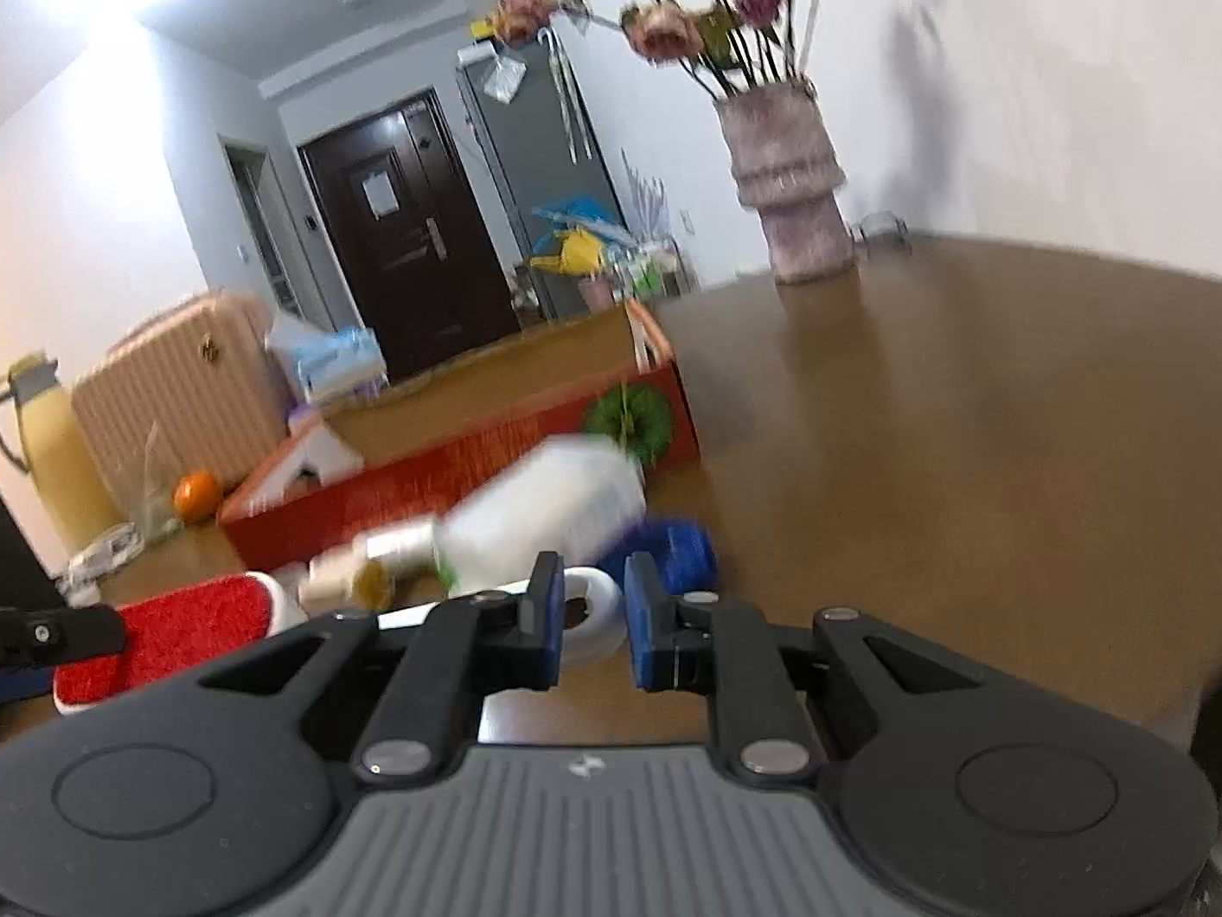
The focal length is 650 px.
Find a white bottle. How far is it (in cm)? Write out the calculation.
Pixel: (570, 496)
Edge pixels: (450, 588), (630, 457)
Span in pixels = √((630 - 450)² + (588 - 457)²) = 223 px
Actual span ≈ 10.3 cm
Distance from the camera = focal length · actual span / span in pixels = 650 · 10.3 / 223 = 30.0 cm
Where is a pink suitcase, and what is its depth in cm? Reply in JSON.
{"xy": [195, 375], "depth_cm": 68.0}
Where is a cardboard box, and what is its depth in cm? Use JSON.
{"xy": [551, 368], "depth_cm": 60.7}
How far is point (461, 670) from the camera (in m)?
0.075
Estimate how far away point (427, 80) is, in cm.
437.0
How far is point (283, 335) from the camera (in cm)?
69.6
